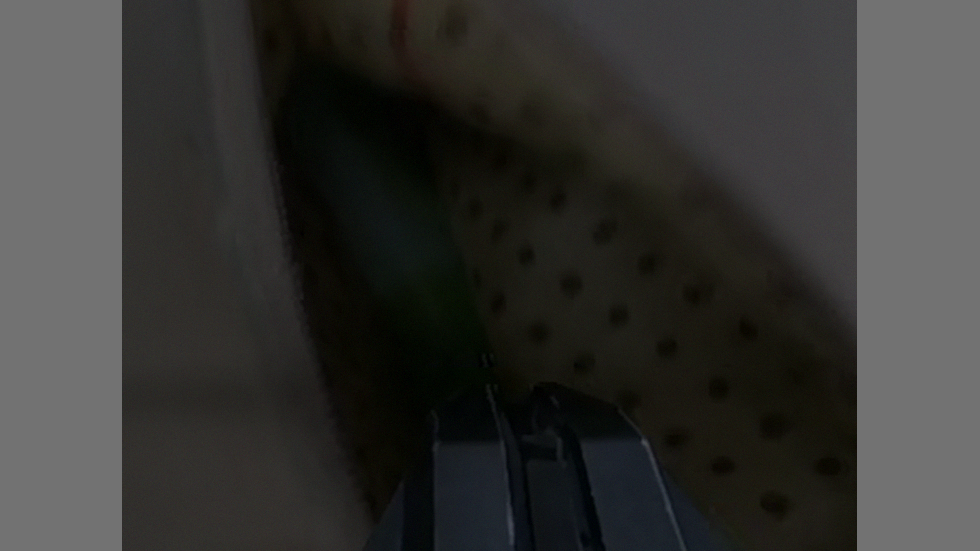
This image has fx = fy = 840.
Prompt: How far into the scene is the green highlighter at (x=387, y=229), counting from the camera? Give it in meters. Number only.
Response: 0.118

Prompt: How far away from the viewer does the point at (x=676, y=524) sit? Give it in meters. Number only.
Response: 0.067

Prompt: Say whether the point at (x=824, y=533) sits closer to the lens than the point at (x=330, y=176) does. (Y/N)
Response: Y.

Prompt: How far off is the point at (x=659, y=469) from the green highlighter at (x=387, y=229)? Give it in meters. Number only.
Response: 0.058

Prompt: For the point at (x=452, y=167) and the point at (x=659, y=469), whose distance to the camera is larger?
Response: point at (x=452, y=167)

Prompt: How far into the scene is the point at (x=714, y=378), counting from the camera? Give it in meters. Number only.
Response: 0.102

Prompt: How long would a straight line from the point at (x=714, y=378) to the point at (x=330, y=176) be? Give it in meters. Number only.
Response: 0.059

